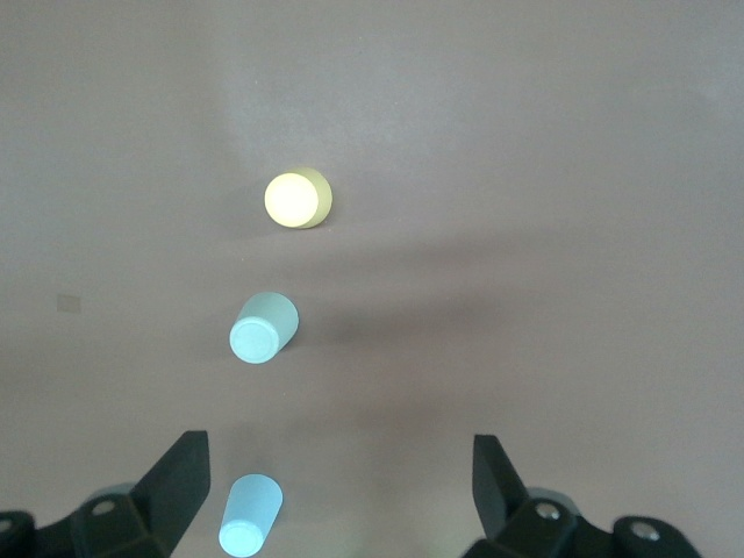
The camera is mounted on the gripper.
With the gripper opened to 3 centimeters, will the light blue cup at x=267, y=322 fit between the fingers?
no
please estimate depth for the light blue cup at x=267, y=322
50.3 centimeters
